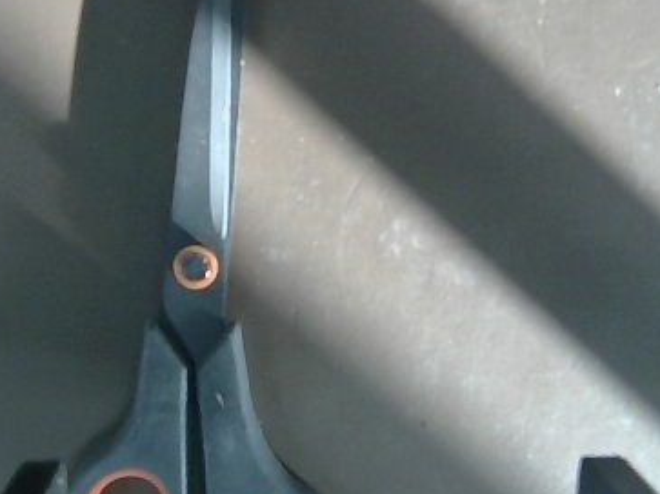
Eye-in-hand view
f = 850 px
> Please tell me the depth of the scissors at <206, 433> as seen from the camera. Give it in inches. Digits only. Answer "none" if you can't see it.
7.8
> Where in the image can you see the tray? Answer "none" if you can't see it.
none
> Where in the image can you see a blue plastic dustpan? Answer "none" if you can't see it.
none
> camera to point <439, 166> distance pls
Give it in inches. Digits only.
7.8
